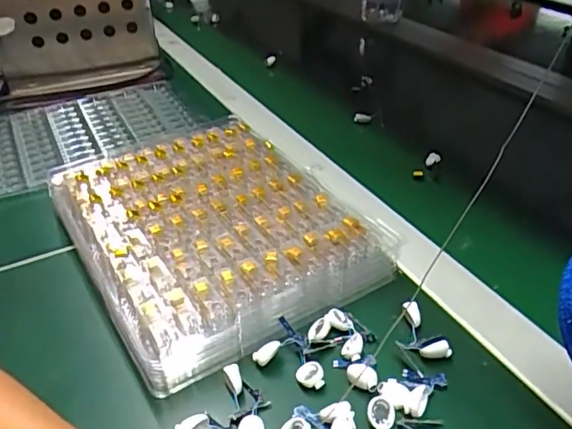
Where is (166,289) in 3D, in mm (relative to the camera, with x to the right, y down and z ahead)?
(-80, 50, 363)

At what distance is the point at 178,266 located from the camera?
380mm

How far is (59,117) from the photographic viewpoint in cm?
68.1

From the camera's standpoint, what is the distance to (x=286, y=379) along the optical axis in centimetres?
33.8

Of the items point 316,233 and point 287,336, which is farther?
point 316,233

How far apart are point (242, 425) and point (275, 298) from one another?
8.4cm

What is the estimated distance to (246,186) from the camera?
1.528 ft

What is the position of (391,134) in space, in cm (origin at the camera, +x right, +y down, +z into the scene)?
(12.8, -9.7, 66.1)

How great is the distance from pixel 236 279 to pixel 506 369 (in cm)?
18.0

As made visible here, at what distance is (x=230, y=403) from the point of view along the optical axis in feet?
1.071

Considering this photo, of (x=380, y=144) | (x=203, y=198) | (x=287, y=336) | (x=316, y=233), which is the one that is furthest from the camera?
(x=380, y=144)

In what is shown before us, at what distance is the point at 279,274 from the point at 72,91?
0.506 m

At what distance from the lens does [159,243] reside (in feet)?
1.332

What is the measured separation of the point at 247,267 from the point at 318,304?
2.16 inches

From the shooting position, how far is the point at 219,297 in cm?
35.7

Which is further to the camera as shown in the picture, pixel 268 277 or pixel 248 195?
pixel 248 195

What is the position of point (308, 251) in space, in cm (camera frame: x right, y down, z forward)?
(1.6, 2.6, 38.7)

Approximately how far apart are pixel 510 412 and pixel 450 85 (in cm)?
41.6

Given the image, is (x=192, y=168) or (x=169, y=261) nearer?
(x=169, y=261)

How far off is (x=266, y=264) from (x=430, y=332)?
0.391 feet

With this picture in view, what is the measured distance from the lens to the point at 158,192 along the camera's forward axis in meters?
0.458

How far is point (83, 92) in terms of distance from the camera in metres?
0.720

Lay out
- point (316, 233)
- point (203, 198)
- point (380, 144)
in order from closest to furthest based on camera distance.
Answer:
point (316, 233) → point (203, 198) → point (380, 144)
